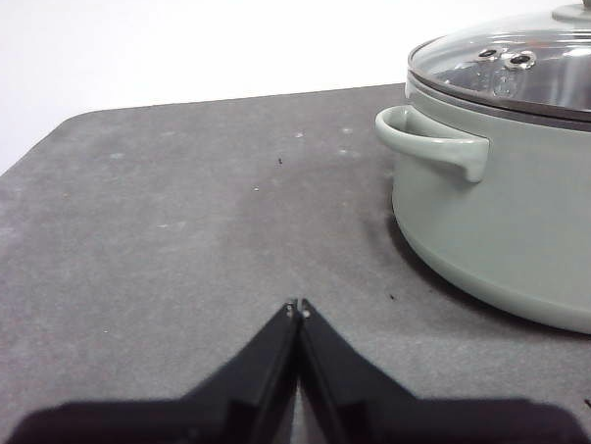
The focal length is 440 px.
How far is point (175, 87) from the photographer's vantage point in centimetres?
74.2

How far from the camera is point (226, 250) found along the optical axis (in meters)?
0.38

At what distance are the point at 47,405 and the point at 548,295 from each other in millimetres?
288

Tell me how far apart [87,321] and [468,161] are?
10.57 inches

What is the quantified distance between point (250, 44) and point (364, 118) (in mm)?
239

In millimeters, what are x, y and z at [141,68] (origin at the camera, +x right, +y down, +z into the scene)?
(-247, -248, 721)

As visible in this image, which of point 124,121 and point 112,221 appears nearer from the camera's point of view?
point 112,221

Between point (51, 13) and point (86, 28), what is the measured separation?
52 millimetres

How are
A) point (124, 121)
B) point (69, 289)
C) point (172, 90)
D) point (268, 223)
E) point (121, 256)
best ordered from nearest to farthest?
point (69, 289)
point (121, 256)
point (268, 223)
point (124, 121)
point (172, 90)

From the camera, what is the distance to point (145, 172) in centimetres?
52.2

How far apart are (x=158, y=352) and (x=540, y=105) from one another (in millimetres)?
256

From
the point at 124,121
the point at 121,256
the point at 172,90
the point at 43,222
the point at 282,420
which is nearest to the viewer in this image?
the point at 282,420

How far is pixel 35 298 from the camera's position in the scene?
337 mm

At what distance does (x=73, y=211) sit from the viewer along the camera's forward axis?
45.4cm

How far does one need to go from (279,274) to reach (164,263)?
98mm

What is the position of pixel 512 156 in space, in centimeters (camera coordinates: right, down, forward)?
(10.9, -3.3, 22.5)

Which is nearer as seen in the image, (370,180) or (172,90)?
(370,180)

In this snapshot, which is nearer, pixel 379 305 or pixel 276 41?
pixel 379 305

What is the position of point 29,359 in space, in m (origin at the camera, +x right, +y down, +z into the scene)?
(-0.170, 0.088, 0.286)

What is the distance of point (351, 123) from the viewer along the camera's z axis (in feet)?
2.00

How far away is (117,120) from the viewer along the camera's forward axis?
70.0 cm

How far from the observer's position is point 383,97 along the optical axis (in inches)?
27.44

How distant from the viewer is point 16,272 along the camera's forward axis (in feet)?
1.21
